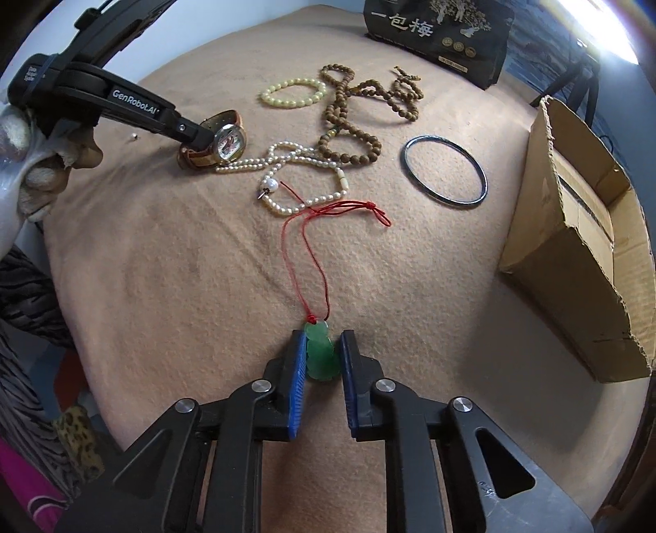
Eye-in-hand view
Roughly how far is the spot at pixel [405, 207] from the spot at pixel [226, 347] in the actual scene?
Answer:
Around 133 millimeters, point to point.
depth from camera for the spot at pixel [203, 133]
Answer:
The camera is 150 millimeters from the spot at pixel [203, 133].
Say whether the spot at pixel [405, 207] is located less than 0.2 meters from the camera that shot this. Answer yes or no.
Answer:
Yes
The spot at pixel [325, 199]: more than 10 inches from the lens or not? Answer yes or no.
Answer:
No
